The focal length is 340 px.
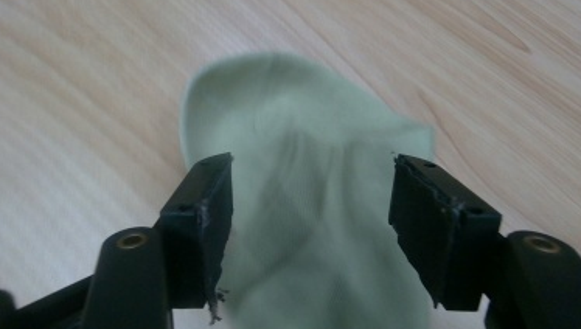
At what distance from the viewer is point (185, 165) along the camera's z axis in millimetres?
124

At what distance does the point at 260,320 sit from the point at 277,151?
5.3cm

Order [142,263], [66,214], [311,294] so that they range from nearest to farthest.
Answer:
[142,263] < [311,294] < [66,214]

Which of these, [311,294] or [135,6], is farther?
[135,6]

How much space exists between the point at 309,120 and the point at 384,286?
0.061m

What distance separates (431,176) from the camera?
8.6 cm

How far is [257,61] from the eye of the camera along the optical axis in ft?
0.396

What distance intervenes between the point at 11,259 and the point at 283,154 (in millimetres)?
103

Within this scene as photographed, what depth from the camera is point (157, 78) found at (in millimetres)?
140

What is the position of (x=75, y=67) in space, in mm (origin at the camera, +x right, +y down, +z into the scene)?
(-91, -41, 138)

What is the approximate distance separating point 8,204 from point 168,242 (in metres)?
0.093

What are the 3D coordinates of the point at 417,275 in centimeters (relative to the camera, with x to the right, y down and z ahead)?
(3.9, 3.5, 10.6)

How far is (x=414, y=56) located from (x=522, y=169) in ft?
0.220

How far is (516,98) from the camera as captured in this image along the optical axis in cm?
15.6

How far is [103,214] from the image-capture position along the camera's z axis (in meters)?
0.122

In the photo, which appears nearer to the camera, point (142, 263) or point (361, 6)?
point (142, 263)

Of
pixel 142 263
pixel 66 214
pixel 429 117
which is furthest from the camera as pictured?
pixel 429 117

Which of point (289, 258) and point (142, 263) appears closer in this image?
point (142, 263)

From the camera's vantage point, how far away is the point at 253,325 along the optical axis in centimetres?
9.5

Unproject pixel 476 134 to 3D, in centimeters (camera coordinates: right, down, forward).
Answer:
(7.9, -1.3, 14.7)

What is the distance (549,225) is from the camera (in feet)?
0.450

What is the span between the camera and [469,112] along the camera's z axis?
151 millimetres

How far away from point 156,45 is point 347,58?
85mm
